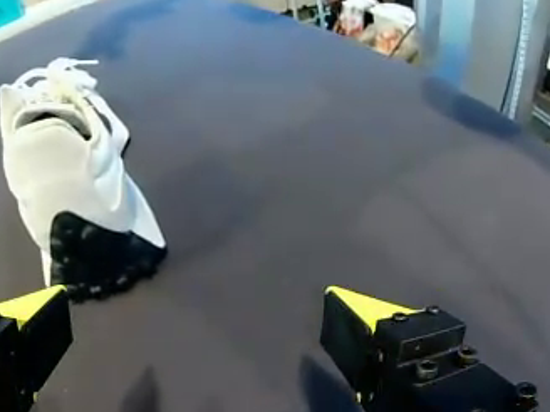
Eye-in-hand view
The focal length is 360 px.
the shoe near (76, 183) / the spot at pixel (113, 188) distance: 0.028 m
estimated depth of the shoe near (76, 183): 0.164 m
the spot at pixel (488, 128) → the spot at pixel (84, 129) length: 0.375 m
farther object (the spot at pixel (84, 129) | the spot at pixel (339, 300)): the spot at pixel (84, 129)
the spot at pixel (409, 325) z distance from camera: 0.079 m
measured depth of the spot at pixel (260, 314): 0.209 m
